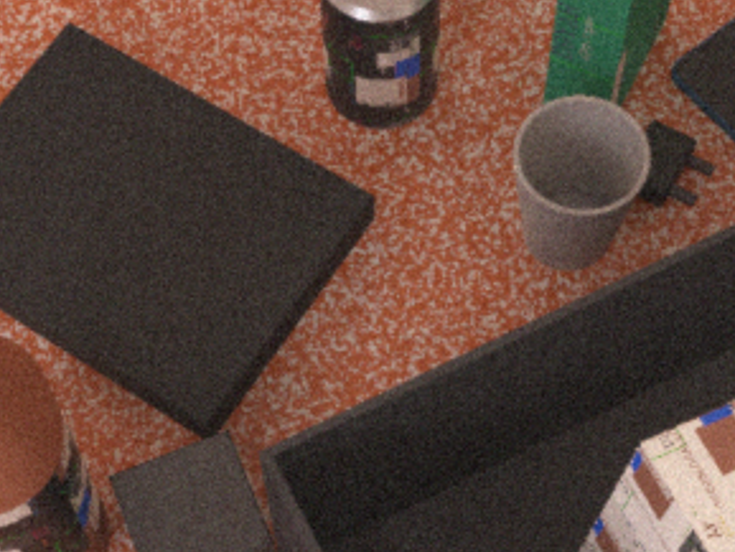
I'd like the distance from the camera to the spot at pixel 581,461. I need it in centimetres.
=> Approx. 99.1 cm
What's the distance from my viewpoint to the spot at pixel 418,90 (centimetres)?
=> Approx. 105.3 cm
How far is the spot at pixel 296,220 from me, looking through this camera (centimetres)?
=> Approx. 102.6 cm
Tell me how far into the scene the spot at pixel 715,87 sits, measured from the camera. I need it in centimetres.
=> Approx. 108.2 cm
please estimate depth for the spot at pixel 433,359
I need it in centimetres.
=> Approx. 102.1 cm
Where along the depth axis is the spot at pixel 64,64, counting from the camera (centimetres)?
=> Approx. 107.2 cm
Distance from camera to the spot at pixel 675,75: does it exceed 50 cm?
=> Yes
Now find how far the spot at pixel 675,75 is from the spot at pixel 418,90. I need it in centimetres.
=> Approx. 15.4 cm
